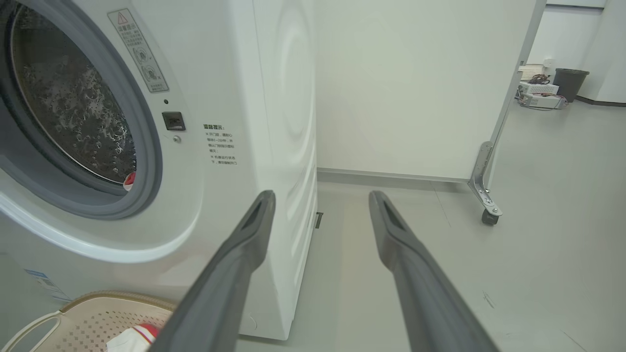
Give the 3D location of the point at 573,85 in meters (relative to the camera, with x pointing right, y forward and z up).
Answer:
(2.315, 2.031, 0.798)

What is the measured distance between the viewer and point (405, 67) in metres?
0.701

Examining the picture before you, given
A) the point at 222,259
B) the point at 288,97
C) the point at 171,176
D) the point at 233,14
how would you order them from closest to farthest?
1. the point at 222,259
2. the point at 233,14
3. the point at 171,176
4. the point at 288,97

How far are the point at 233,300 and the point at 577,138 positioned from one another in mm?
2085

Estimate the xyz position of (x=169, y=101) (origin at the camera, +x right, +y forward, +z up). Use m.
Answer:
(-0.148, 0.246, 0.075)

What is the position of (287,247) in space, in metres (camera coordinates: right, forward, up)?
(-0.044, 0.413, -0.125)

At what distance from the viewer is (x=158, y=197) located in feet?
1.055

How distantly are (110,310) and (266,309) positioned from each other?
0.970 feet

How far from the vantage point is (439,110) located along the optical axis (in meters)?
0.754

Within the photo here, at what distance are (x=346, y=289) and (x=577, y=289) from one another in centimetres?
57.1

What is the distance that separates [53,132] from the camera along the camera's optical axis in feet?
1.307

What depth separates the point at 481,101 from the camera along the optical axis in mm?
716

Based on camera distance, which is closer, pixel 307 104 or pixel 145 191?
pixel 145 191

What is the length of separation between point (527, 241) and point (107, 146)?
3.586 feet

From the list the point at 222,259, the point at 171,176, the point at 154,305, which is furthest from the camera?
the point at 154,305

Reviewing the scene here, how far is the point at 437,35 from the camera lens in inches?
25.34

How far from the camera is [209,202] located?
288mm

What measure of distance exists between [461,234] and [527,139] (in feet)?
3.537

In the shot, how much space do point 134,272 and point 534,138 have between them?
1.908 meters

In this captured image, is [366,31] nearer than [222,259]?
No

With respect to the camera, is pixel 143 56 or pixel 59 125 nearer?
pixel 143 56

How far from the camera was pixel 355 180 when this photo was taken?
100.4cm

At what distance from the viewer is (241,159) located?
0.826 feet
